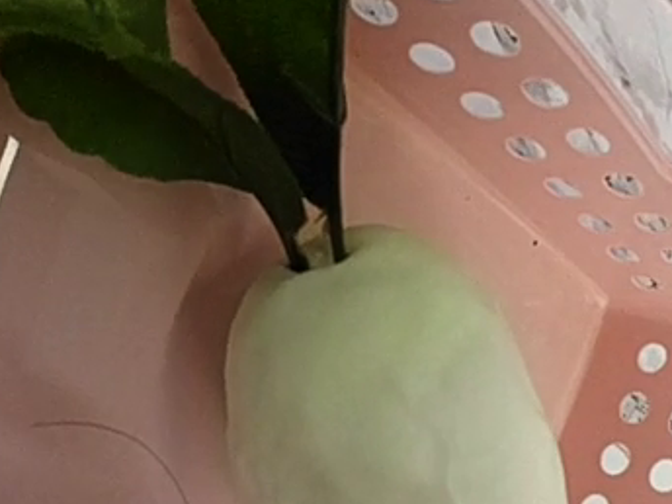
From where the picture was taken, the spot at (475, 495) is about 0.087 meters away.
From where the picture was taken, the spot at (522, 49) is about 0.105 meters away.
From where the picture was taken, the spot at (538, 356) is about 0.167 meters away.
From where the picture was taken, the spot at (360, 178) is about 0.134 meters away.
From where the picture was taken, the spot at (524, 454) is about 0.093 meters away.
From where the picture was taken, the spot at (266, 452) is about 0.095 meters away.
